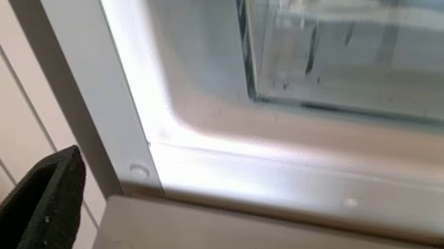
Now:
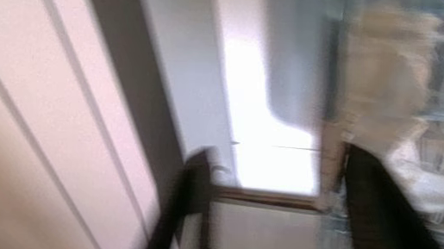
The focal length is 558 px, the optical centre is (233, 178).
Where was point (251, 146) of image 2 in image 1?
[163, 147]
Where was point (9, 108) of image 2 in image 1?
out of view
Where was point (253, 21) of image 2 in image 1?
[142, 32]
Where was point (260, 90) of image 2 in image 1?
[162, 95]
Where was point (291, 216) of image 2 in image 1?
[204, 216]
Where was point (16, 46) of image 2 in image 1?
out of view
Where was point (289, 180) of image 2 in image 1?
[203, 182]
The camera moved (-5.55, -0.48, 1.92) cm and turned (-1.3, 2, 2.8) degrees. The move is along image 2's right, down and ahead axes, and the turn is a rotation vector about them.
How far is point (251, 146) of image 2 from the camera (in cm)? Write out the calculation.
Match in image 1: (163, 147)
Lens distortion: small
Corrected for the turn = (163, 147) rotated by (1.3, -2, -2.8) degrees = (141, 138)
Shift in x = 141 - 251 = -110 px
Pixels from centre = 141 - 233 = -92 px
Depth = (focal length × move right - pixels from centre × move ahead) / shift = (558 × (-5.55) - (-92) × 1.92) / (-110) = (-3096.9 - (-176.64)) / (-110) = -2920.26 / (-110) = 26.5 cm
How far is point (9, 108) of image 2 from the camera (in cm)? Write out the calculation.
Match in image 1: out of view, so can't triangulate
Depth by eye ≈ 30.6 cm
